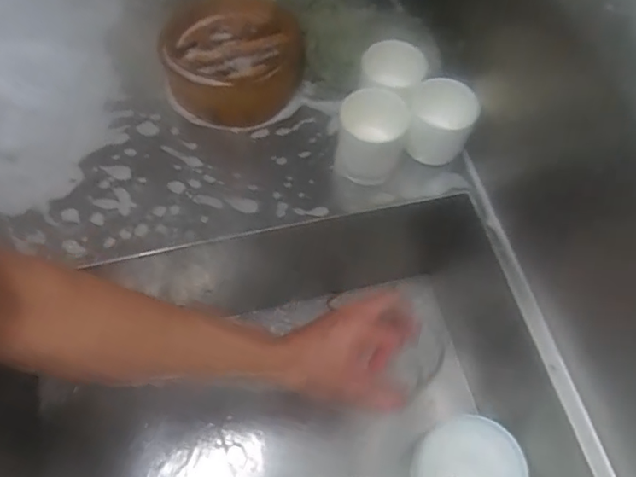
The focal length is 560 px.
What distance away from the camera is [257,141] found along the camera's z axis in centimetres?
59.7

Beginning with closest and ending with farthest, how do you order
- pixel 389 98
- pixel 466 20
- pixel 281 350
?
pixel 281 350 → pixel 389 98 → pixel 466 20

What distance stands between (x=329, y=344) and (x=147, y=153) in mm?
278

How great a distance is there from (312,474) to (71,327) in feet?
1.094

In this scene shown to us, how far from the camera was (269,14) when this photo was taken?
0.629 m

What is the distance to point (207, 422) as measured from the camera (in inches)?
25.36

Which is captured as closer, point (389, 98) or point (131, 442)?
point (389, 98)

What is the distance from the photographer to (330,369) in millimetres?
492

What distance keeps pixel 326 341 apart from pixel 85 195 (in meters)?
0.280

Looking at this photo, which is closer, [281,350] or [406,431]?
[281,350]

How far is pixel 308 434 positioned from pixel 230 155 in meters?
0.323

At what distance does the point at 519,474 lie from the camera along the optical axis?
21.80 inches

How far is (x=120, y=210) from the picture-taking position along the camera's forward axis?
21.67 inches

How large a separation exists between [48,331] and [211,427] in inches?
11.24

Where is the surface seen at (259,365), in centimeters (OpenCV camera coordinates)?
(-5.0, 11.0, 48.6)

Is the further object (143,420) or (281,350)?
(143,420)

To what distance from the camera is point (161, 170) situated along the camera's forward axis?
57.4 cm

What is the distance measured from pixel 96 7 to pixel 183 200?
350mm

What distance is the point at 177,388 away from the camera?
652 mm

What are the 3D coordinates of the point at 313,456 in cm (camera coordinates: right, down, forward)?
(-0.4, 24.3, 62.8)

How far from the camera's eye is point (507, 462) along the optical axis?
22.08 inches

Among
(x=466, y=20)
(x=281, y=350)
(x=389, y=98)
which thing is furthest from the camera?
(x=466, y=20)

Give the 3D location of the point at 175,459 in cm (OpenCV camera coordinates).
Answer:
(-15.8, 24.6, 63.1)
